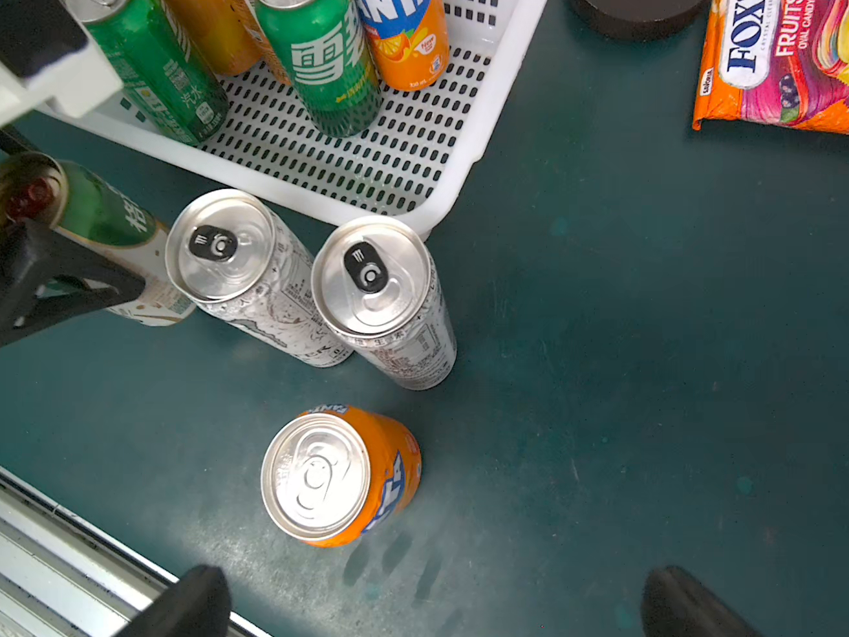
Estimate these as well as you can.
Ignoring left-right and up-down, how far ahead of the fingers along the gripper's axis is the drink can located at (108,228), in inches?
around 7.3 inches

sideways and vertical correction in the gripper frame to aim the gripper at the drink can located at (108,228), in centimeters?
left 18.3 centimeters, up 3.4 centimeters

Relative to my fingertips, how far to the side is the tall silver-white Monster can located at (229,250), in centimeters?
left 9.4 centimeters

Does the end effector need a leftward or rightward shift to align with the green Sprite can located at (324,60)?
left

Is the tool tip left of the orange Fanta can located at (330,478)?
no

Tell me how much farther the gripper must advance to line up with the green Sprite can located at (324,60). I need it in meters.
around 0.289 meters

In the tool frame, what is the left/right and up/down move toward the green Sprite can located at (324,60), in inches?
left 2.9 inches, up 4.7 inches

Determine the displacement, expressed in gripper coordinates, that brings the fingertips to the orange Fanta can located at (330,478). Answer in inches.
left 1.8 inches, down 2.2 inches, forward 3.7 inches

